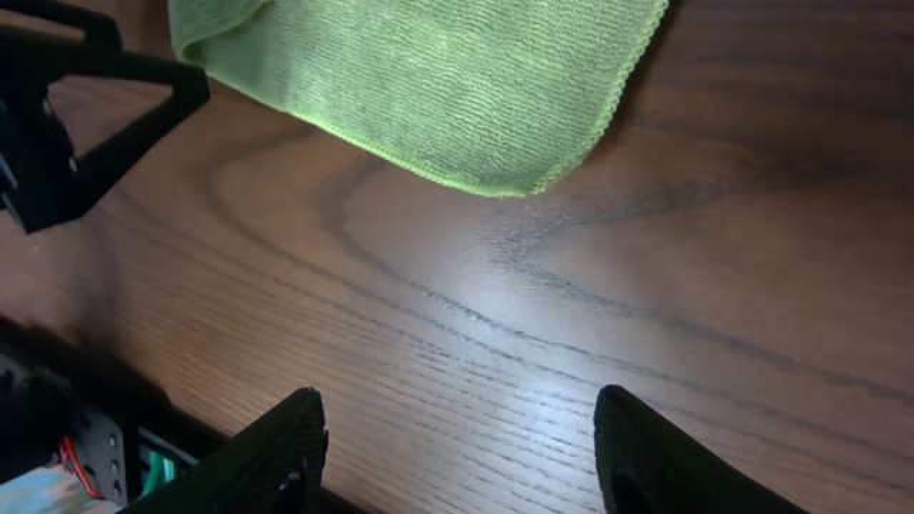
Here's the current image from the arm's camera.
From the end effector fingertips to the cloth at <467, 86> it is 0.134 metres.
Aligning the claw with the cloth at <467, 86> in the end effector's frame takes 0.005 metres right and 0.056 metres up.
